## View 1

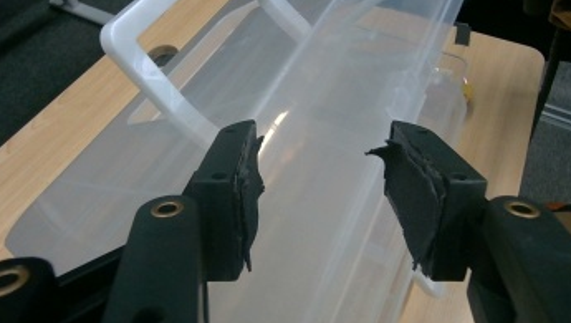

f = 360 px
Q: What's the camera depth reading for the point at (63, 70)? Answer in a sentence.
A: The camera is separated from the point at (63, 70) by 151.2 cm.
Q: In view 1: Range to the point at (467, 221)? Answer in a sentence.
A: Seen from the camera, the point at (467, 221) lies at a depth of 8.0 cm.
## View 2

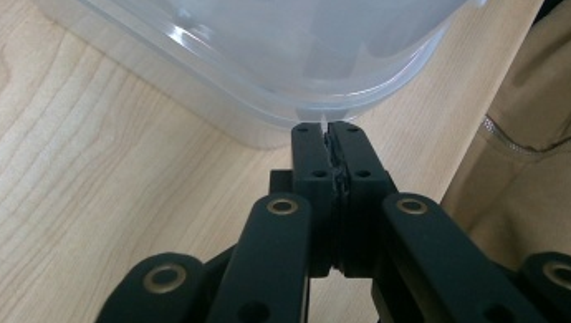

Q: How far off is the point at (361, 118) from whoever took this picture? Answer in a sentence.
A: The distance from the camera to the point at (361, 118) is 22.4 cm.
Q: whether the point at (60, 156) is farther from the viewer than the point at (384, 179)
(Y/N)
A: Y
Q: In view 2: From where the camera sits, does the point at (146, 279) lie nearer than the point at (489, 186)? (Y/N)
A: Y
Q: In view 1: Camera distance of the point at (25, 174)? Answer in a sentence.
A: The point at (25, 174) appears at a camera distance of 45.0 cm.
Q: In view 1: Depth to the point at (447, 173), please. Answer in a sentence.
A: The point at (447, 173) sits 8.0 cm from the camera.
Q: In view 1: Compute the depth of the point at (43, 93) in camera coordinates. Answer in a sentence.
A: The point at (43, 93) appears at a camera distance of 144.5 cm.
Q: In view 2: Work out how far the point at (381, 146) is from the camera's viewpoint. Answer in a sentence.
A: In camera coordinates, the point at (381, 146) has a depth of 22.5 cm.
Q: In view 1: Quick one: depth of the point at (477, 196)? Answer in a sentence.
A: Looking through the camera, the point at (477, 196) is about 7.8 cm away.
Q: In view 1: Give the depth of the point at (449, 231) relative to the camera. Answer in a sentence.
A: Measured from the camera, the point at (449, 231) is 8.1 cm away.
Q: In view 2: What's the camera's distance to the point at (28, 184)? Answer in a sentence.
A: The point at (28, 184) lies at roughly 19.1 cm from the camera.
